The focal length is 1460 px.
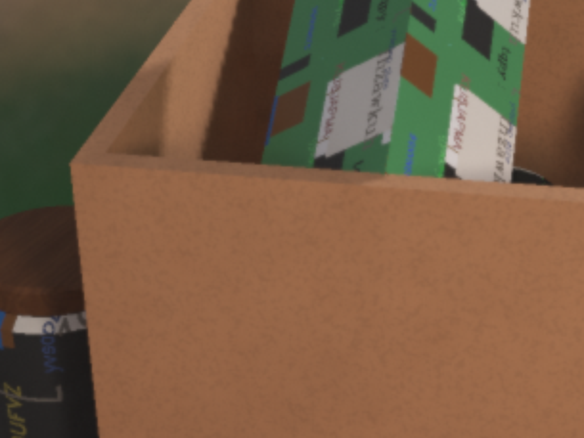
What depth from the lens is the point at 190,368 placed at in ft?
1.868

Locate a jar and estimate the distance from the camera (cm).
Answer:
(35, 370), 63.6 cm

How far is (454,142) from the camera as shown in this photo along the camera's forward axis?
0.555 m

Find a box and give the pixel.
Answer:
[410, 16]

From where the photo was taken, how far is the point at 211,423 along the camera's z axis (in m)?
0.580

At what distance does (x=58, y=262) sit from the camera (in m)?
0.639

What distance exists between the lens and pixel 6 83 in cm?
104.8

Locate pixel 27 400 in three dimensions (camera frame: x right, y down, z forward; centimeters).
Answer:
(-11.7, 8.0, 64.5)

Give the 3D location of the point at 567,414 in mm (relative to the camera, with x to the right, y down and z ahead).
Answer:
(103, 73, 544)

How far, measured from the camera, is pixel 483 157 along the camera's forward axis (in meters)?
0.565

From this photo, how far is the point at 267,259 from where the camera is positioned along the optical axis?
1.766 ft

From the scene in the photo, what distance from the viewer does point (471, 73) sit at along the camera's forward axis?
0.576 meters
